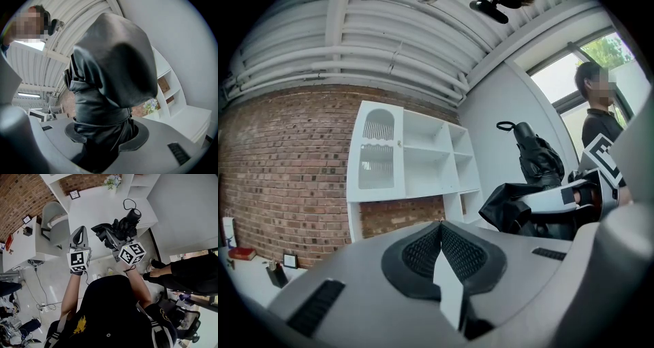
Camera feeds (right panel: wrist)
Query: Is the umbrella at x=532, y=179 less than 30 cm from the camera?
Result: yes
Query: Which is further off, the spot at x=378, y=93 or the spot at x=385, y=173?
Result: the spot at x=378, y=93
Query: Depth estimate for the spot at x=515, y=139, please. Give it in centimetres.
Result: 91.2 cm
